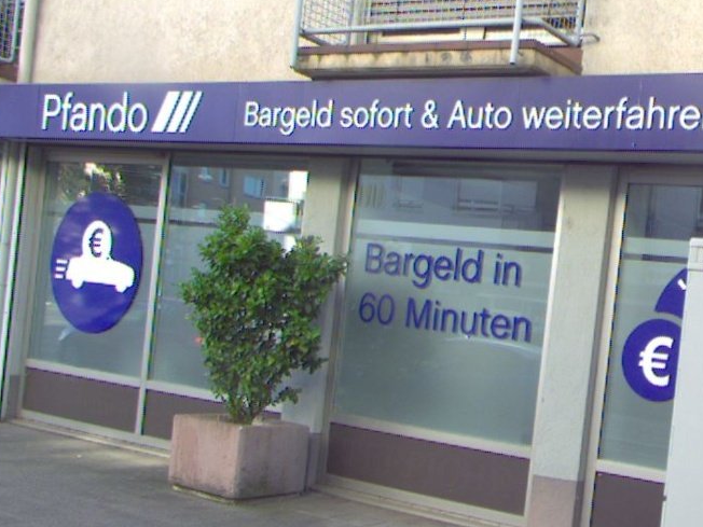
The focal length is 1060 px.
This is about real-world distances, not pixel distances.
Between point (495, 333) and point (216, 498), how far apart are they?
7.15 feet

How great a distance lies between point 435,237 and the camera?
7.60 meters

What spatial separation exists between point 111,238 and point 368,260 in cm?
287

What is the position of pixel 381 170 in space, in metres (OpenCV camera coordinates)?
(0.26, -0.69, 8.49)

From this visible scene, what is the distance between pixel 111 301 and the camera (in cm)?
990

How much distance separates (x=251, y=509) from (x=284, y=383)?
1.01 m

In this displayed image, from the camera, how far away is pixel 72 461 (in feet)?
28.9

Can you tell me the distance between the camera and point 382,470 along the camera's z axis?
25.4 feet

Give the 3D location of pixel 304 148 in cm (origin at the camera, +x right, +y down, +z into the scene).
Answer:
(-30, -78, 797)

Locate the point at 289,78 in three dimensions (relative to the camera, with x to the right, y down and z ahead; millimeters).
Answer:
(-433, -1359, 8705)

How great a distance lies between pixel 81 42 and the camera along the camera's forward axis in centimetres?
1037

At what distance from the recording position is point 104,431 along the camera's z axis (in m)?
9.74

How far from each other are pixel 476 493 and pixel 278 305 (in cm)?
191

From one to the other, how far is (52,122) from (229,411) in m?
3.24

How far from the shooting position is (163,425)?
929cm

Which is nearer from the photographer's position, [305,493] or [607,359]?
[607,359]

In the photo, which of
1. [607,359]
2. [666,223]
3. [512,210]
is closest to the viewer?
[607,359]

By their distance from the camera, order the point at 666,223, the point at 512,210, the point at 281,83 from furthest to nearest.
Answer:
the point at 512,210
the point at 666,223
the point at 281,83

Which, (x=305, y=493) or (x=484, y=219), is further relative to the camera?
(x=484, y=219)

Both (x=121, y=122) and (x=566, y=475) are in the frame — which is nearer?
(x=566, y=475)

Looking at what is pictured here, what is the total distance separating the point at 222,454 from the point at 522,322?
7.21 ft

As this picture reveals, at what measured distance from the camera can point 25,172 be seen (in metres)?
10.6

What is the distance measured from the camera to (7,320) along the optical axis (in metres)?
10.5
